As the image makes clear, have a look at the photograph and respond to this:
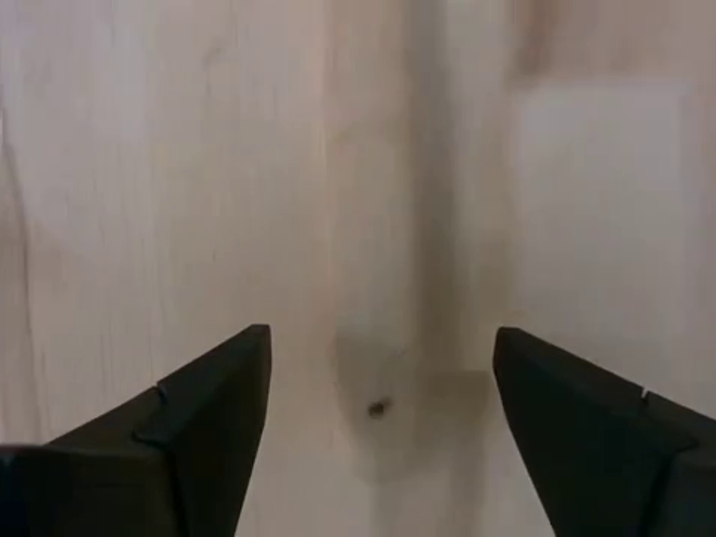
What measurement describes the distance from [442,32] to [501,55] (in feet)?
0.05

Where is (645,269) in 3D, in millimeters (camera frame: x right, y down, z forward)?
(74, 0, 128)

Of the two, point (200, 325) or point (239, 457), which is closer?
point (239, 457)

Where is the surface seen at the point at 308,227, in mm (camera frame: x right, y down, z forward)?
(-13, -10, 123)

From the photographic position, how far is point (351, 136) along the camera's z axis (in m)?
0.12

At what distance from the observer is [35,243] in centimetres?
12.0

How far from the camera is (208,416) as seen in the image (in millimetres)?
70

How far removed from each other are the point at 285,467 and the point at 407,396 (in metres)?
0.04

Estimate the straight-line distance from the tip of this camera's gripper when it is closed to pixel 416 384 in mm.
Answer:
21

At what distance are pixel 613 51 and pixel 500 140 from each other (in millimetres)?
37

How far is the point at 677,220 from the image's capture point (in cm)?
12.7

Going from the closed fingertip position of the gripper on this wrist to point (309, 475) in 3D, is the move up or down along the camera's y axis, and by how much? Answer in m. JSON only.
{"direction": "down", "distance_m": 0.034}

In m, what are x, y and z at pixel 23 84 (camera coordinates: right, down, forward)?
(-0.085, -0.047, 0.118)

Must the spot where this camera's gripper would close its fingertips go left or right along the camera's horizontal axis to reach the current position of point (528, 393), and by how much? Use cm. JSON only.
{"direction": "right", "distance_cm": 2.6}

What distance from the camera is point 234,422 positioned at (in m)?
0.08

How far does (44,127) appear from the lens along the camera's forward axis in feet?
0.39

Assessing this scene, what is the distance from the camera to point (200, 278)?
12.2cm

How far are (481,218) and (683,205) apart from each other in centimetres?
5.3

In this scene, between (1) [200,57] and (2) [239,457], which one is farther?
(1) [200,57]

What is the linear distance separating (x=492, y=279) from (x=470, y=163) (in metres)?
0.03

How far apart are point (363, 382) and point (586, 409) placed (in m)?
0.06

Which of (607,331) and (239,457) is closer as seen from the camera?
(239,457)

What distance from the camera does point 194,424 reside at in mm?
65

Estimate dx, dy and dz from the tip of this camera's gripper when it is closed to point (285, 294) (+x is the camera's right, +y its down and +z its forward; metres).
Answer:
(-0.024, -0.013, 0.014)

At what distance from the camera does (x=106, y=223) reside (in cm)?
12.1
